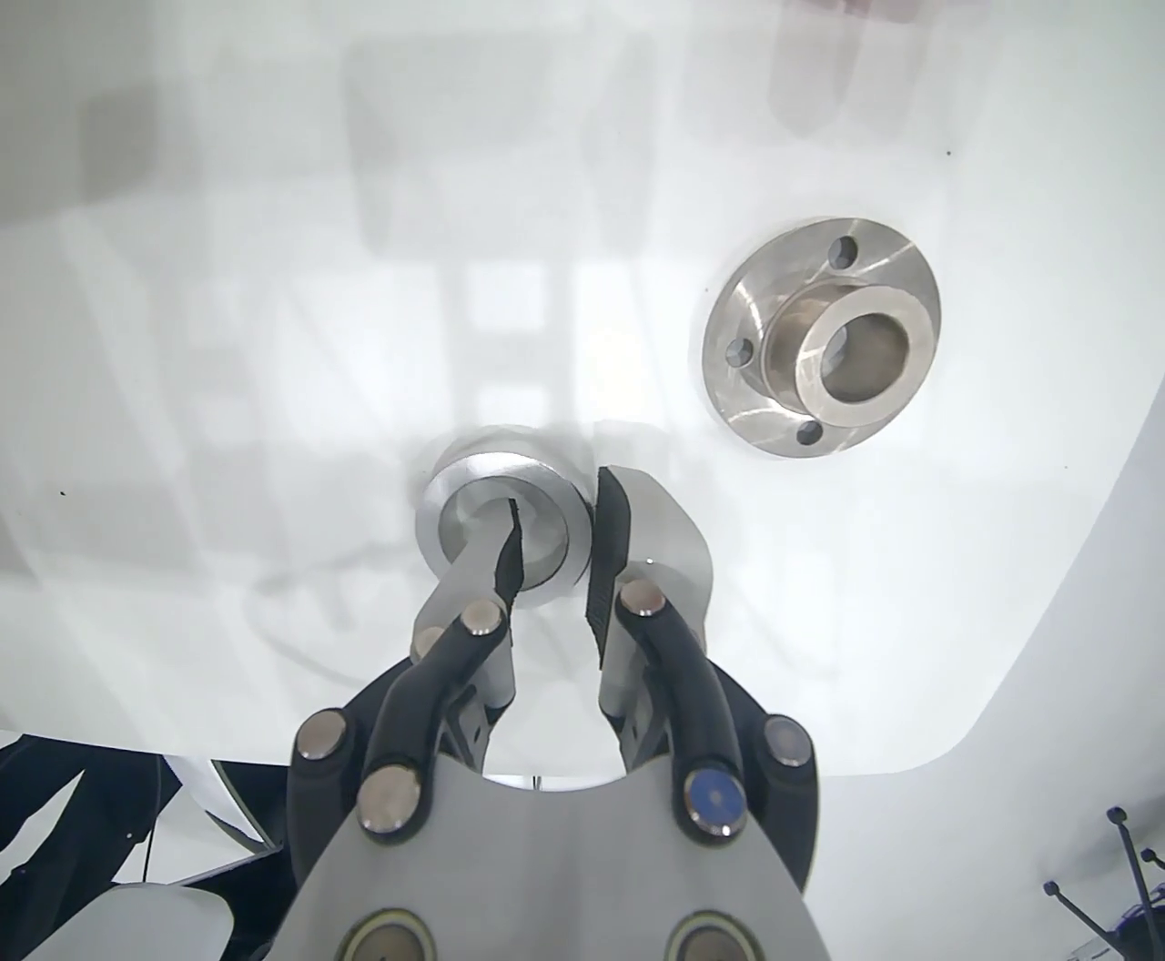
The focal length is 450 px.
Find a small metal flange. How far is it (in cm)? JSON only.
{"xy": [823, 331], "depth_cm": 9.2}
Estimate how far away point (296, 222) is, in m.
0.105
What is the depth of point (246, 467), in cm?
13.3
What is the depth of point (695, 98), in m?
0.092
